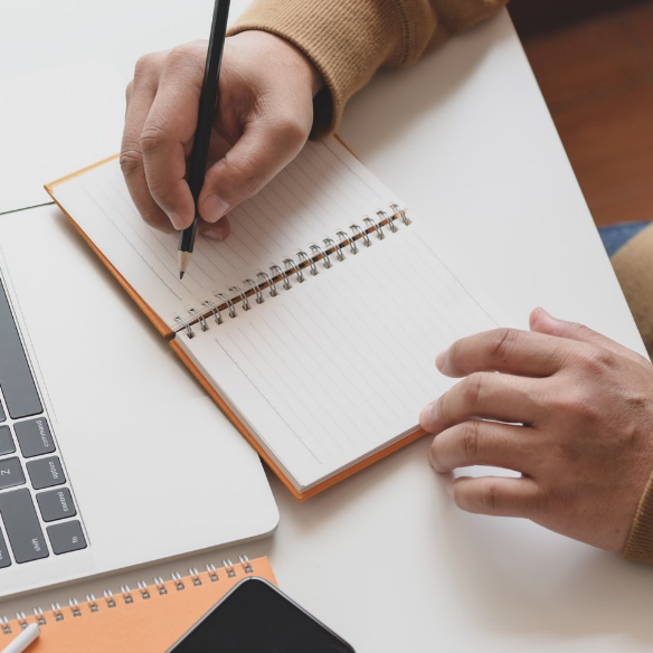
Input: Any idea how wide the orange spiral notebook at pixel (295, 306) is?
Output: 164 millimeters
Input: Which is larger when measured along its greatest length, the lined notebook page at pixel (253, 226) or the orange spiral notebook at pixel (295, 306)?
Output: the orange spiral notebook
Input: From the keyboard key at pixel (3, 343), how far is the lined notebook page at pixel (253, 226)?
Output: 166 millimeters
